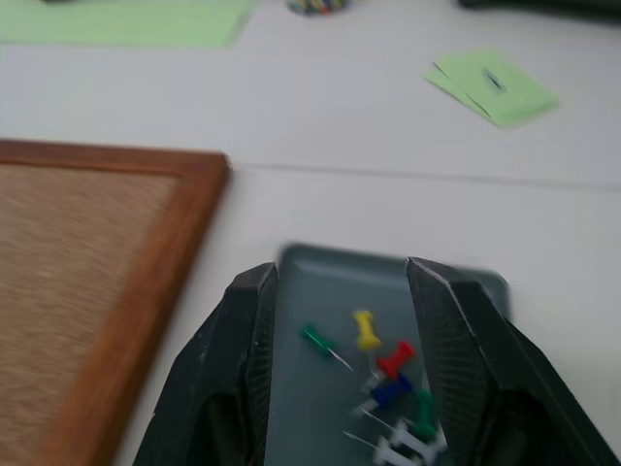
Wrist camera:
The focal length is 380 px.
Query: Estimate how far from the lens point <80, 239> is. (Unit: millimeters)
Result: Maybe 166 mm.
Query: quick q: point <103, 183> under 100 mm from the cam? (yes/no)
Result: no
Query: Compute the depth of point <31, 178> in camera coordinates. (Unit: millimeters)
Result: The depth is 191 mm.
